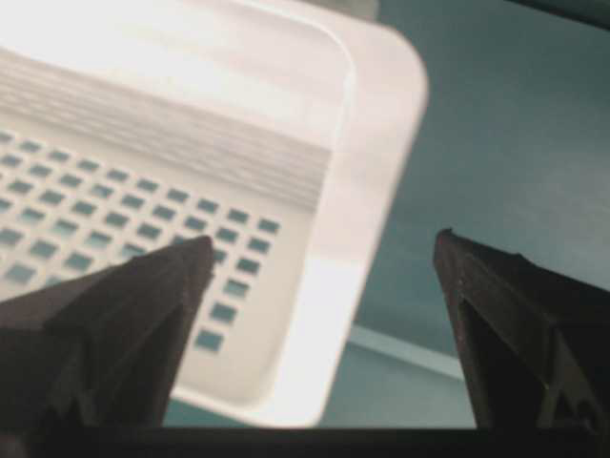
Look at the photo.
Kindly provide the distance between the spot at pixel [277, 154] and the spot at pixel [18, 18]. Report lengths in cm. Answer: 13.4 cm
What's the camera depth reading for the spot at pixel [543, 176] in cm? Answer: 27.2 cm
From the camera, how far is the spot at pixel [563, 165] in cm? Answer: 26.8 cm
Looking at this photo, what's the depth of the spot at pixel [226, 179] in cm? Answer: 30.3 cm
